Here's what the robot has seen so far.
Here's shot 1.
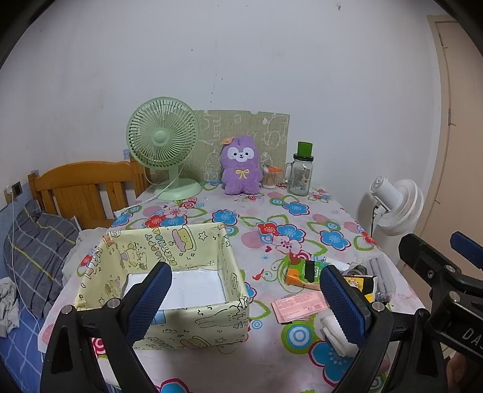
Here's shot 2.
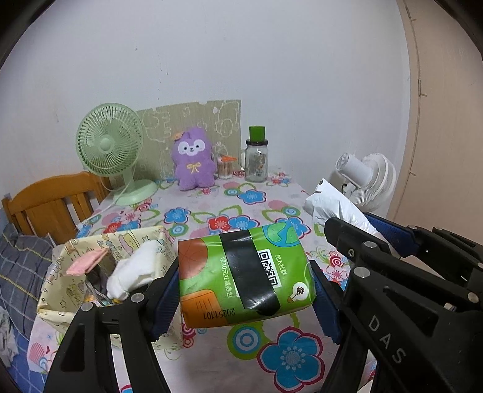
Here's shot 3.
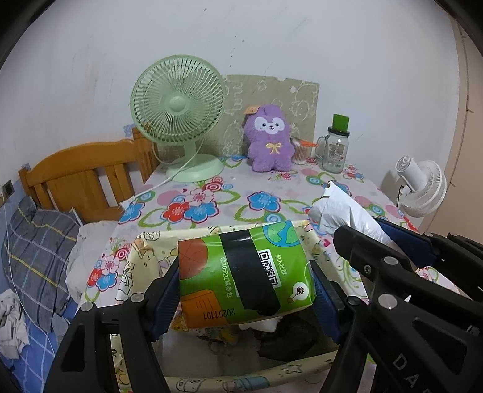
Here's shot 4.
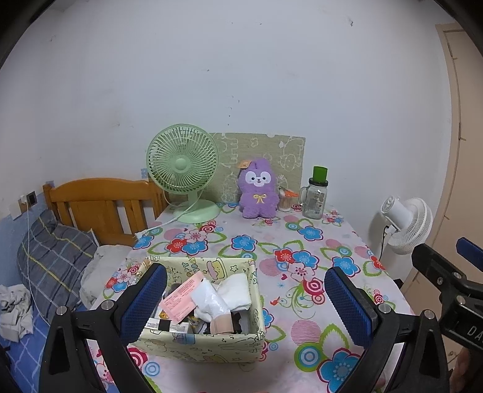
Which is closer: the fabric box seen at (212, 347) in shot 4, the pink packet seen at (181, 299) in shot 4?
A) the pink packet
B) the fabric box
B
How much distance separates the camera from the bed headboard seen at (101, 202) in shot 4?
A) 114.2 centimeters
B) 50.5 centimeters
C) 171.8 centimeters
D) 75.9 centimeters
D
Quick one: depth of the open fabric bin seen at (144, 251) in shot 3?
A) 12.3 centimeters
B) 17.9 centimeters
B
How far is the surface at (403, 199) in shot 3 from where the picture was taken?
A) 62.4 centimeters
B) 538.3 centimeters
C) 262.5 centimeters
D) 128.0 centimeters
A
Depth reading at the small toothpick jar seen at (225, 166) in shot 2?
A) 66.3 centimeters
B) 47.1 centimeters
A
